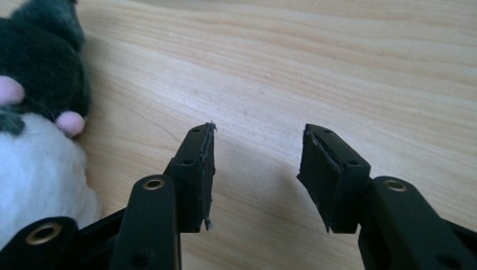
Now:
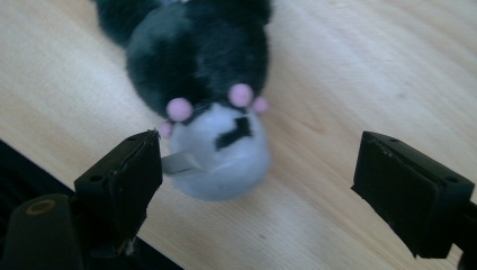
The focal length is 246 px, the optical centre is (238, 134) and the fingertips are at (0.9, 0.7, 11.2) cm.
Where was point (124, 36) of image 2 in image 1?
out of view
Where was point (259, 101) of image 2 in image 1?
[65, 115]
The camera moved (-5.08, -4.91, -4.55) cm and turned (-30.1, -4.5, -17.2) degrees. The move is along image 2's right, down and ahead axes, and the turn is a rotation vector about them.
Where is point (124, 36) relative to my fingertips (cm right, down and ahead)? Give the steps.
Same point in image 1: out of view, so can't triangulate
Estimated depth ≈ 11.8 cm
Right of the camera = (x − centre x) × depth / focal length = (124 − 238) × 11.8 / 246 = -5.5 cm
Down from the camera = (y − centre y) × depth / focal length = (36 − 134) × 11.8 / 246 = -4.7 cm
Offset = (right, down, depth) − fingertips = (-5.5, -4.7, 11.8) − (0.9, 0.7, 11.2) = (-6.4, -5.4, 0.6) cm
Between the fingers? no
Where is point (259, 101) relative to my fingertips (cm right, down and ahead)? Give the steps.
Same point in image 1: (65, 115)
Lens distortion: small
Without the rotation = (65, 115) rotated by (30.1, 4.5, 17.2) degrees = (88, -93)
Disparity in y = -93 − 101 = -194 px
Pixels from centre = -93 − 134 = -227 px
Depth = (focal length × move down − pixels from centre × move ahead) / disparity = (246 × (-4.91) − (-227) × (-4.55)) / (-194) = (-1207.86 − 1032.85) / (-194) = -2240.71 / (-194) = 11.6 cm
Right of the camera = (x − centre x) × depth / focal length = (259 − 238) × 11.6 / 246 = 1.0 cm
Down from the camera = (y − centre y) × depth / focal length = (101 − 134) × 11.6 / 246 = -1.6 cm
Offset = (right, down, depth) − fingertips = (1.0, -1.6, 11.6) − (0.9, 0.7, 11.2) = (0.1, -2.3, 0.4) cm
Between the fingers? no
